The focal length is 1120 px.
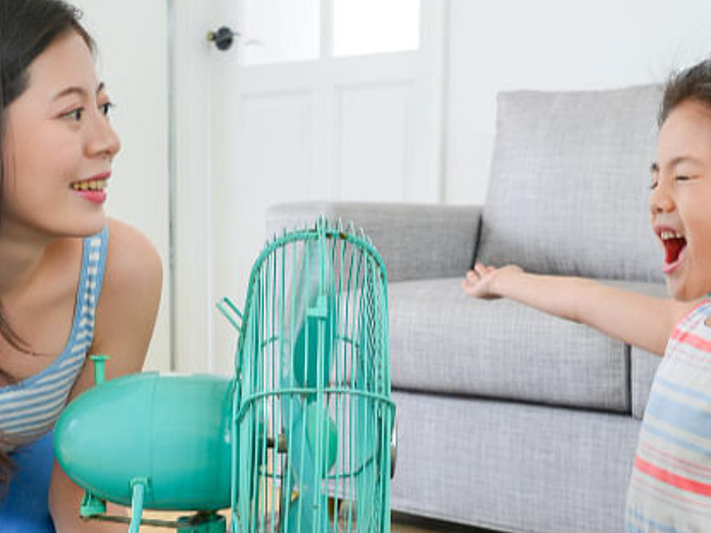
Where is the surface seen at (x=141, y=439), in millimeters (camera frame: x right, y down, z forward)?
(-199, 161, 1019)

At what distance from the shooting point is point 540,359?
1.97 meters

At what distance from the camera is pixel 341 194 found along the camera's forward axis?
370 cm

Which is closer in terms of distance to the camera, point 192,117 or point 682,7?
point 682,7

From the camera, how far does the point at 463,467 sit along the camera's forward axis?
211 cm

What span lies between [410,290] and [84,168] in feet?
3.75

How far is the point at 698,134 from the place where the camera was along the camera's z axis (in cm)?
126

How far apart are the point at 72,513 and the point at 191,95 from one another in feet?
8.86

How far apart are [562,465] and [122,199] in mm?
1991

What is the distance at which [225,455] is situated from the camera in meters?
1.02

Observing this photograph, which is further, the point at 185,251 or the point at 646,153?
the point at 185,251

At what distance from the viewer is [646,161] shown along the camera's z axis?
8.22ft

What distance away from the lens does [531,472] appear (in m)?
2.02

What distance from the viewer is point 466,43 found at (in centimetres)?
344

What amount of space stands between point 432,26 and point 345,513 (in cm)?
271

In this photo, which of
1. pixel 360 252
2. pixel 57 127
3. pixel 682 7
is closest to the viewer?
pixel 360 252

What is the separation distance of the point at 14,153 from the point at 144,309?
1.16 feet

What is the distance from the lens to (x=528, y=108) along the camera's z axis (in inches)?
109

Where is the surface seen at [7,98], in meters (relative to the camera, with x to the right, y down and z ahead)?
(-0.36, -0.17, 1.17)

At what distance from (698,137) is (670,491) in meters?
0.39

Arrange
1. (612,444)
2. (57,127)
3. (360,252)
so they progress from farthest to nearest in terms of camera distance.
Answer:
(612,444), (57,127), (360,252)

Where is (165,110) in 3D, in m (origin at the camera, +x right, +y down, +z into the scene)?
(-0.62, -0.50, 3.69)

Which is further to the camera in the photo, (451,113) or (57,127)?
(451,113)
